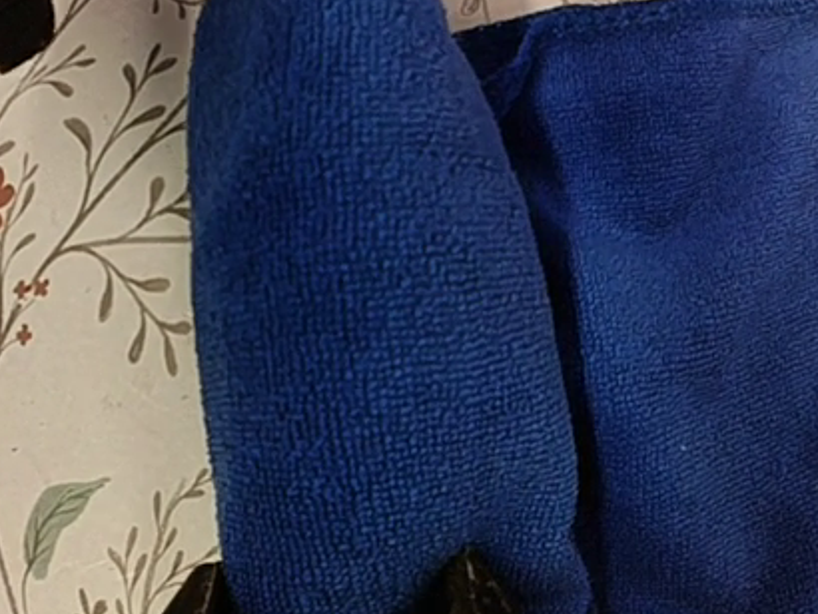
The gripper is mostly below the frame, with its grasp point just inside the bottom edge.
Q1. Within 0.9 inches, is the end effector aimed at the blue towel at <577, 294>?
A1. no

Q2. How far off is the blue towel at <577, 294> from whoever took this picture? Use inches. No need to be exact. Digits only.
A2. 4

